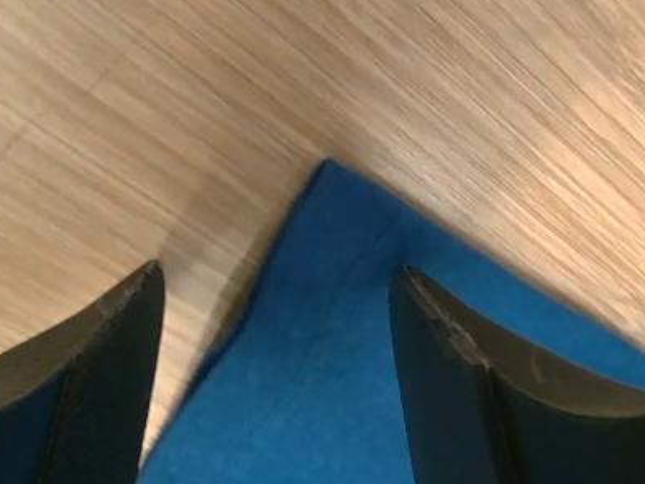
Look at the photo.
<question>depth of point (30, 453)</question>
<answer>About 0.071 metres</answer>
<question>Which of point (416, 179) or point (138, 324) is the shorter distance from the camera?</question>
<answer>Point (138, 324)</answer>
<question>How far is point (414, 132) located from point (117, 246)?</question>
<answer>About 0.073 metres</answer>
